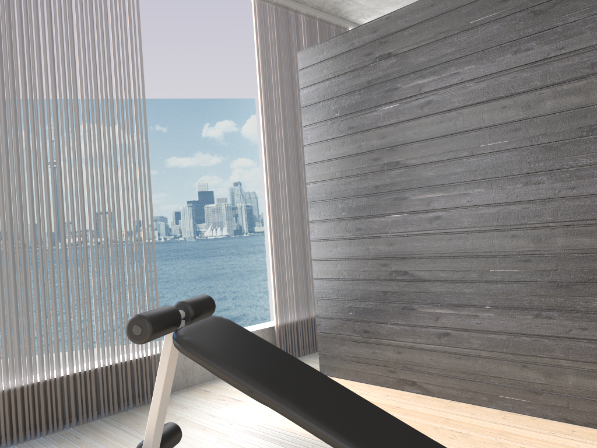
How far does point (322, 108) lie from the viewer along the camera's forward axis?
3.31 metres

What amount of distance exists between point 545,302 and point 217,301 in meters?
30.7

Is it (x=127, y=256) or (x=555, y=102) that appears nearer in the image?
(x=555, y=102)

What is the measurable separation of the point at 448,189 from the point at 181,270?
3016cm

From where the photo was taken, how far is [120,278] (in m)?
30.7

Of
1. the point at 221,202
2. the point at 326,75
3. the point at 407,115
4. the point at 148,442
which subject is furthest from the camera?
the point at 221,202

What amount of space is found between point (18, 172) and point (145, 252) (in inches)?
31.8

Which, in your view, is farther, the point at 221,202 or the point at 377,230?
the point at 221,202

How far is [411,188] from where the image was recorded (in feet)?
9.37

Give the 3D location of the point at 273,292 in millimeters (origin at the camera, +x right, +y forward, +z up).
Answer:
(-182, 3791, -502)

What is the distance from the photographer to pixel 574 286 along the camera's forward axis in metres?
2.28

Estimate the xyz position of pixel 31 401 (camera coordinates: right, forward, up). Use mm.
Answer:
(-1342, 2602, -893)

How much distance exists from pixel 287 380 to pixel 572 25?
6.39ft

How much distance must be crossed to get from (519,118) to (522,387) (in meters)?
1.28

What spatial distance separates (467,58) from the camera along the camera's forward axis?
260 centimetres

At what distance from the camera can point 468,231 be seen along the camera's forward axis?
2.63 m

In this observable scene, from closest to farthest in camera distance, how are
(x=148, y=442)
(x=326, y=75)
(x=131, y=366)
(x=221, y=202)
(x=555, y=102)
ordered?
(x=148, y=442) → (x=555, y=102) → (x=131, y=366) → (x=326, y=75) → (x=221, y=202)

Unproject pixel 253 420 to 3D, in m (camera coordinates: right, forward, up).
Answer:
(-0.23, 2.65, -1.01)

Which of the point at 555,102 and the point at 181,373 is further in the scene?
the point at 181,373

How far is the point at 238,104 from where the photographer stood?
108ft

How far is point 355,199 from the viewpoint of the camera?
3.14 m

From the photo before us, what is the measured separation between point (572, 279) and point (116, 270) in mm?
2348

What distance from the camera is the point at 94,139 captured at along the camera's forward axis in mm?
2914
